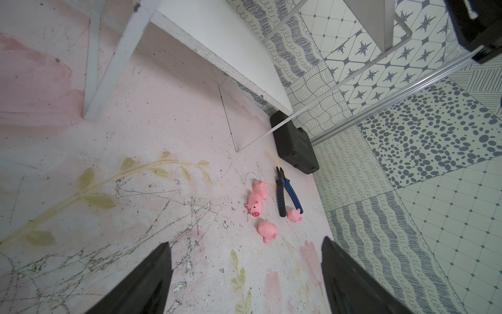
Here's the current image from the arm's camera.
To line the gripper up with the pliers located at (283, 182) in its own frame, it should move 10.5 centimeters right and 21.7 centimeters down.
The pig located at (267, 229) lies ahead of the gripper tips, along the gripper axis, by 19.3 centimeters.
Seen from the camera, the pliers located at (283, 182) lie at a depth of 51.6 centimeters.
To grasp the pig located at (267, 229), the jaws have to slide right.
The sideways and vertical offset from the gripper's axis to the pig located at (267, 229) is 4.1 centimeters right and 20.6 centimeters down.
